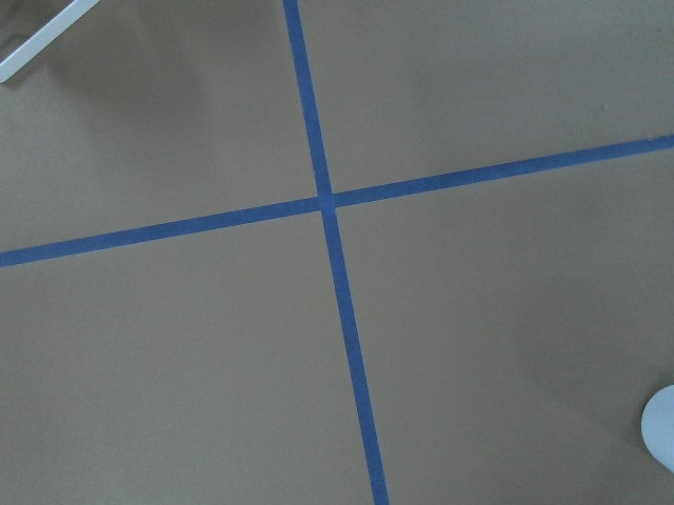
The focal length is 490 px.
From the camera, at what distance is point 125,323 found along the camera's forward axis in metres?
0.332

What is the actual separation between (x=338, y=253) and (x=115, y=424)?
190mm

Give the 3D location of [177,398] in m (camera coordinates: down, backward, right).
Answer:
(0.097, -0.331, -0.108)

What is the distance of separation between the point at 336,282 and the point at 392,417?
0.100 m

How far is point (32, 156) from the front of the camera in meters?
0.332

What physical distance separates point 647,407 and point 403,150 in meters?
0.243

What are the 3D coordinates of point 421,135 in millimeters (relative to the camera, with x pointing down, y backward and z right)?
(-84, -342, 59)

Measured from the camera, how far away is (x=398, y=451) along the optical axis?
13.20 inches

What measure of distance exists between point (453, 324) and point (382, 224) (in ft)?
0.278

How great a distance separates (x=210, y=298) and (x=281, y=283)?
5.0cm

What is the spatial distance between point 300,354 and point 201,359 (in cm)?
6.7

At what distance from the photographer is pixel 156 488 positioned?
0.329 m

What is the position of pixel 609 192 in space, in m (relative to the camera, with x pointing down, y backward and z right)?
(-0.045, -0.346, 0.192)

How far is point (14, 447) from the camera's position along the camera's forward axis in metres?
0.327

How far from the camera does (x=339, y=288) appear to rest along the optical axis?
1.106 feet

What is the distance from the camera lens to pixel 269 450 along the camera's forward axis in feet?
1.091

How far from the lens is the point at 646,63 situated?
0.349 m

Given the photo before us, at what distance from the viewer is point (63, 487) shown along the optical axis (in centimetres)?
32.8
